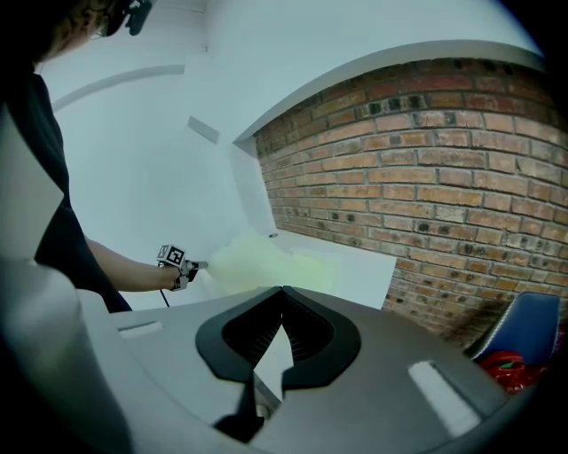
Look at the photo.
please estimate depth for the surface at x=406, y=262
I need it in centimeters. About 43.1 cm
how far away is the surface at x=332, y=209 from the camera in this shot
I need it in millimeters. About 614 mm
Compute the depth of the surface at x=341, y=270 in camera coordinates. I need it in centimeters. About 49.5 cm
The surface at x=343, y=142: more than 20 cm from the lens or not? Yep
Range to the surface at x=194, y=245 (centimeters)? About 78.6 cm
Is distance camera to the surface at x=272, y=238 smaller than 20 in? Nope
